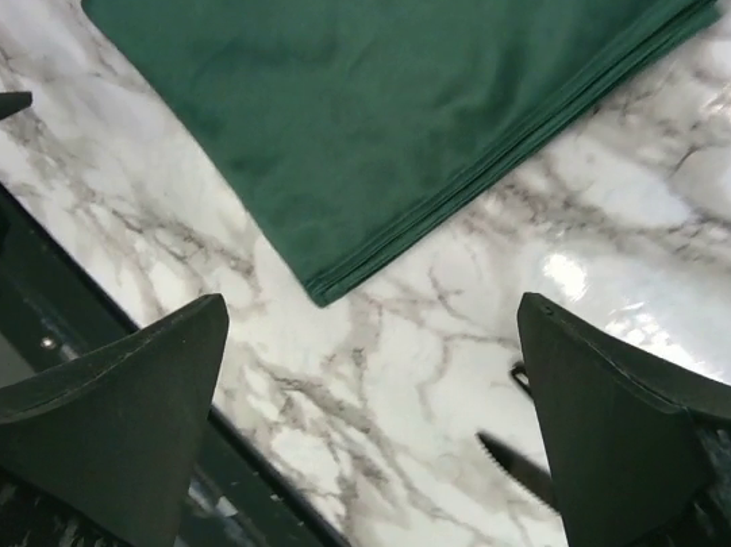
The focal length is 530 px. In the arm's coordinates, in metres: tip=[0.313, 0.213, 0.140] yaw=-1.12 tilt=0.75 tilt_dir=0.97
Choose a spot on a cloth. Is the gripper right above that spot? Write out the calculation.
Cloth: pixel (365, 64)
Where the gripper would land: (487, 221)
Offset right in the image ≈ -0.063 m
Offset up in the image ≈ 0.076 m
Image right, in the arm's axes = (cos(yaw), sin(yaw)) = (cos(-1.12), sin(-1.12)) = (0.436, -0.900)
Image up, in the arm's axes = (-sin(yaw), cos(yaw)) = (0.900, 0.436)
Move = offset right × image right + offset up × image up = -0.063 × (0.436, -0.900) + 0.076 × (0.900, 0.436) = (0.041, 0.090) m
Target = tip + move = (0.313, 0.213) + (0.041, 0.090) = (0.354, 0.303) m
Distance to move = √(0.041² + 0.090²) = 0.099 m
Lined up (within 0.02 m)? 0.099 ≥ 0.02, so no
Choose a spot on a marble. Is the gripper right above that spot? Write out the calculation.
Marble: pixel (665, 219)
Where the gripper would land: (487, 221)
Offset right in the image ≈ 0.078 m
Offset up in the image ≈ 0.007 m
Image right, in the arm's axes = (cos(yaw), sin(yaw)) = (cos(-1.12), sin(-1.12)) = (0.436, -0.900)
Image up, in the arm's axes = (-sin(yaw), cos(yaw)) = (0.900, 0.436)
Move = offset right × image right + offset up × image up = 0.078 × (0.436, -0.900) + 0.007 × (0.900, 0.436) = (0.040, -0.067) m
Target = tip + move = (0.313, 0.213) + (0.040, -0.067) = (0.353, 0.146) m
Distance to move = √(0.040² + (-0.067)²) = 0.078 m
Lined up (within 0.02 m)? 0.078 ≥ 0.02, so no
